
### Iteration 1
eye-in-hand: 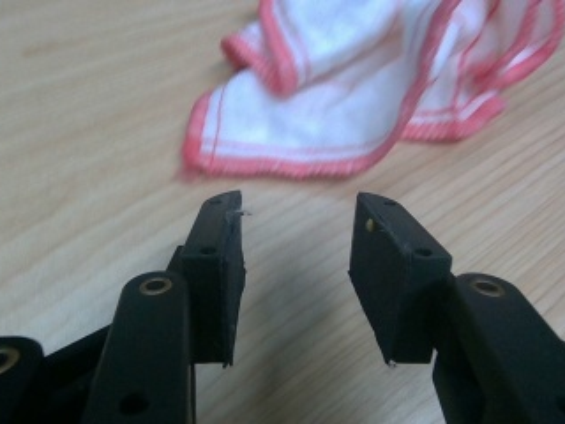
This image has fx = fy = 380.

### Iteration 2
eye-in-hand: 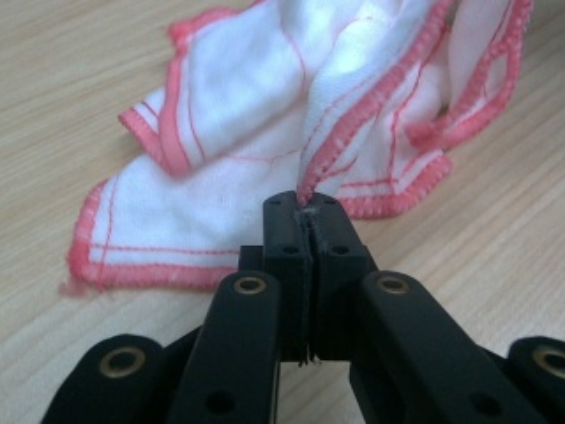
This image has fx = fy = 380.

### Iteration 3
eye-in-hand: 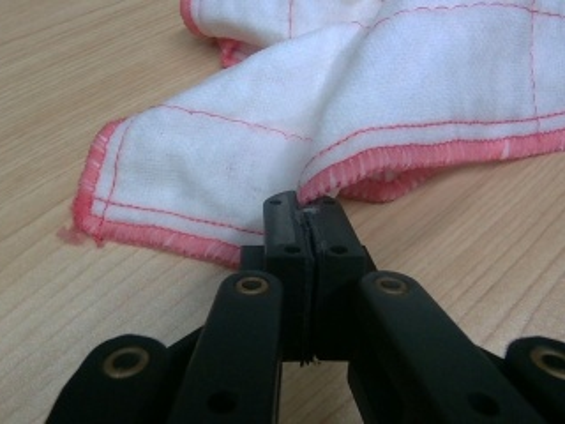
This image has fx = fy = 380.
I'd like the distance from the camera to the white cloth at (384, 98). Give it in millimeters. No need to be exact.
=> The image puts the white cloth at (384, 98) at a depth of 121 mm.
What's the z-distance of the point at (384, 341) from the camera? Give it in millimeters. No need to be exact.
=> Measured from the camera, the point at (384, 341) is 62 mm away.
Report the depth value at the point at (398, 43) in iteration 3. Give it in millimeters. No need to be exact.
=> Measured from the camera, the point at (398, 43) in iteration 3 is 126 mm away.
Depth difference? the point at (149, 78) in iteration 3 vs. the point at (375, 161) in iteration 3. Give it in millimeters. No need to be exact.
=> Behind the point at (375, 161) in iteration 3, at a greater camera distance, sits the point at (149, 78) in iteration 3, by 52 mm.
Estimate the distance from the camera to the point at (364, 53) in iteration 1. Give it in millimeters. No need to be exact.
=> In camera coordinates, the point at (364, 53) in iteration 1 has a depth of 143 mm.
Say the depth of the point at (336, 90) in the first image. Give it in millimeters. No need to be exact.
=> In camera coordinates, the point at (336, 90) in the first image has a depth of 148 mm.
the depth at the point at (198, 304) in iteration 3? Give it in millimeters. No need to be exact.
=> The point at (198, 304) in iteration 3 appears at a camera distance of 111 mm.
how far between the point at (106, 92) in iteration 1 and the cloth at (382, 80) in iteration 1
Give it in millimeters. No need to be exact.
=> The vector from the point at (106, 92) in iteration 1 to the cloth at (382, 80) in iteration 1 has a length of 115 mm.
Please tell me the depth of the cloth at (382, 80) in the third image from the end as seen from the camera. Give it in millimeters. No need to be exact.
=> The cloth at (382, 80) in the third image from the end has a depth from the camera of 142 mm.
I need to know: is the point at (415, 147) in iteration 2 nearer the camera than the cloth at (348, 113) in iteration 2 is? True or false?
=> False
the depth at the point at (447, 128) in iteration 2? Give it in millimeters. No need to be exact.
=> The depth of the point at (447, 128) in iteration 2 is 132 mm.
